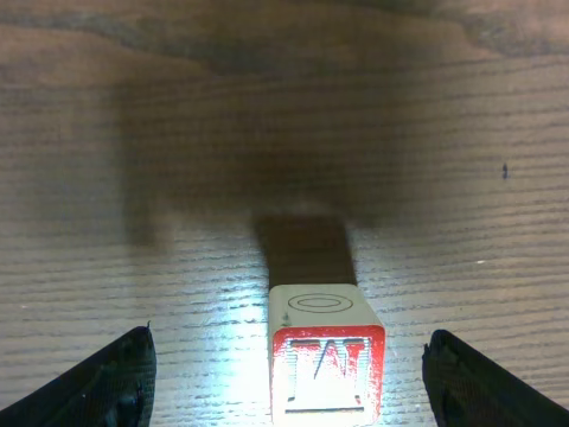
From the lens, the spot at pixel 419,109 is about 12.0 centimeters away.
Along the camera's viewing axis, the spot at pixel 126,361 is 8.1 centimeters out.
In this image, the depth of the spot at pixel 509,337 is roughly 13.8 centimeters.
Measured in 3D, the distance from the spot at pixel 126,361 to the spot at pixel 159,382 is 6.0 centimeters.
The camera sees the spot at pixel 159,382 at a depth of 13.4 centimeters.
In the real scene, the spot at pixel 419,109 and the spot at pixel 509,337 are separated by 8.9 centimeters, point to point.
